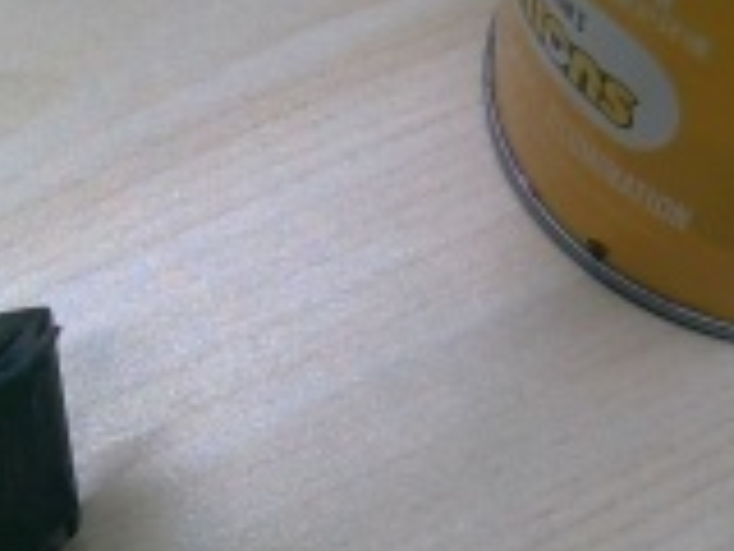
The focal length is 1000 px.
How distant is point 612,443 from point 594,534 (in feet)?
0.03

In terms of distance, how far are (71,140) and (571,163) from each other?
0.06 meters

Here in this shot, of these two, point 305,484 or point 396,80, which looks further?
point 396,80

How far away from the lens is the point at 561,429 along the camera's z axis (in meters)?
0.10

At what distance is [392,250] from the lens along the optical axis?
0.12 meters

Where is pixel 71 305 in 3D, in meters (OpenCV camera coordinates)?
(-0.033, 0.003, 0.116)

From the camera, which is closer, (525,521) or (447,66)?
(525,521)

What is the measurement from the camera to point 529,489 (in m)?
0.10

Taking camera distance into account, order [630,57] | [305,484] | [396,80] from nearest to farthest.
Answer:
[630,57]
[305,484]
[396,80]

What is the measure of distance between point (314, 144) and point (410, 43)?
0.065ft

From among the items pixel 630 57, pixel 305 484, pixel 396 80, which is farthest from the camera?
pixel 396 80

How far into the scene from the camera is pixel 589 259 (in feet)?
0.36

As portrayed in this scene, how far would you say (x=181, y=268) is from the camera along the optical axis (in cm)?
11.7

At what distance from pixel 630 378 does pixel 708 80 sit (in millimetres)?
39

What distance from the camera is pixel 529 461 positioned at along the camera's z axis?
0.10 meters

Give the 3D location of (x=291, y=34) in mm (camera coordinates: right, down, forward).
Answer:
(-10, -31, 133)

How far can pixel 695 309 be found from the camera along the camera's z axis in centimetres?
10.6

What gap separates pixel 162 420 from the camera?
0.357ft

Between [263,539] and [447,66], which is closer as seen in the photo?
[263,539]

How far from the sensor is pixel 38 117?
0.13m

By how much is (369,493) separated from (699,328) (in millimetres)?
41

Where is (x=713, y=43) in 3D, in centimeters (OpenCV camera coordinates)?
(2.7, -1.8, 7.6)

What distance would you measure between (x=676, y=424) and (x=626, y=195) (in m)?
0.03
